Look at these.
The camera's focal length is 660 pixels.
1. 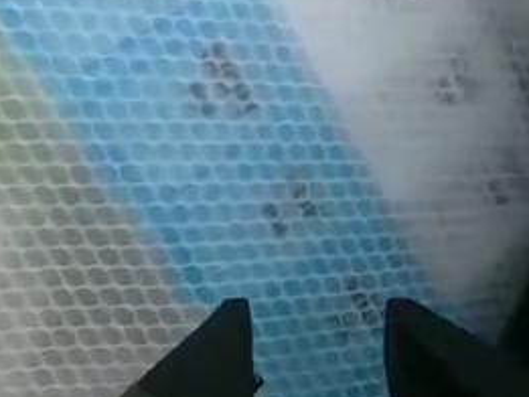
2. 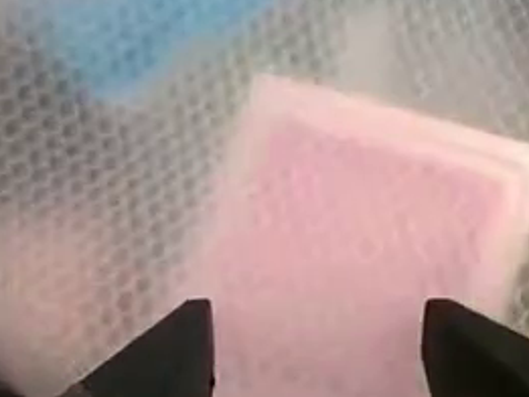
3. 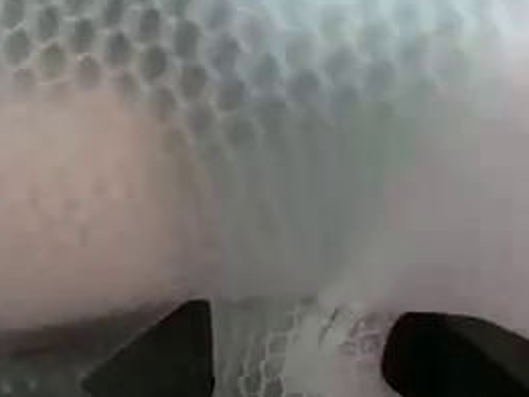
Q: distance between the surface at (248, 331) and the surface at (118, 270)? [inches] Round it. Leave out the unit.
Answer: 1
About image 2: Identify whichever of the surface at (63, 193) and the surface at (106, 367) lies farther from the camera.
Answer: surface at (63, 193)
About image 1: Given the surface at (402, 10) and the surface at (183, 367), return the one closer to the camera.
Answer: surface at (183, 367)
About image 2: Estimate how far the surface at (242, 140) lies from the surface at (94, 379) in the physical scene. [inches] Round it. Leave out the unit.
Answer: 3
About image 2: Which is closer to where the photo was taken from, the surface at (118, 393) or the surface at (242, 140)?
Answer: surface at (118, 393)
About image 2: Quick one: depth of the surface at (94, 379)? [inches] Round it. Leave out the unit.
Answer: 3
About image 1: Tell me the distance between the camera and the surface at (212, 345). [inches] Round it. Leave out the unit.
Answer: 3
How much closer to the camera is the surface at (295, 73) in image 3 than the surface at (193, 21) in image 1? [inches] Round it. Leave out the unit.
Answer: 2
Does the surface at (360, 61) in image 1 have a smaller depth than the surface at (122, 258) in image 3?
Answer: No
